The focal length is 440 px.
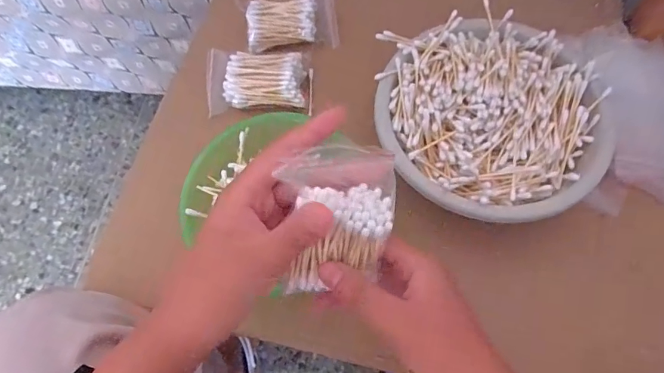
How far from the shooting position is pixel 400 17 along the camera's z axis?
0.60 metres

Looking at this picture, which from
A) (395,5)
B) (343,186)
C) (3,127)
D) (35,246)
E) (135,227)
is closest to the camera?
(343,186)

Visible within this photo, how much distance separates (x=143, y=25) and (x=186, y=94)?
1.181 feet

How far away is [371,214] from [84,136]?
0.96 m

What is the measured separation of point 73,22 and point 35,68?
212 mm

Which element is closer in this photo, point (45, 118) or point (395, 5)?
point (395, 5)

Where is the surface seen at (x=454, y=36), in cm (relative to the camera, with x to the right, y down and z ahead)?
(11.2, -13.6, 39.3)

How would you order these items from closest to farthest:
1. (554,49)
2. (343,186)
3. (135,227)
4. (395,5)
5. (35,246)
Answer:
(343,186) → (554,49) → (135,227) → (395,5) → (35,246)

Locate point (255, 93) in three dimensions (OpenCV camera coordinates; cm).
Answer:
(-7.7, -9.4, 44.6)

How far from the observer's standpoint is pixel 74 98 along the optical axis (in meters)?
1.03

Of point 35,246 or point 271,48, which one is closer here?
point 271,48

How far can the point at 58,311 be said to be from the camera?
0.958 ft

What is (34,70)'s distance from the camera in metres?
0.92

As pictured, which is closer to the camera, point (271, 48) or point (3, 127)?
point (271, 48)

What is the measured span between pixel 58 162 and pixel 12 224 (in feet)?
0.51

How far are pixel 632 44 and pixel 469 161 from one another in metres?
0.23

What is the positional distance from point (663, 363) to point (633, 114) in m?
0.22

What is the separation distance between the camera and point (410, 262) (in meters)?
0.26

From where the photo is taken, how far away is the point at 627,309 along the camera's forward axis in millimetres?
378

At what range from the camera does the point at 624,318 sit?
1.241 ft

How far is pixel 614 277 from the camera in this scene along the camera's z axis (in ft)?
1.27

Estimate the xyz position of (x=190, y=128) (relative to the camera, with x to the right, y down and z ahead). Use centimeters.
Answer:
(-15.8, -6.5, 49.4)

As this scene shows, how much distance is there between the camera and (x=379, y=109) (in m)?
0.38
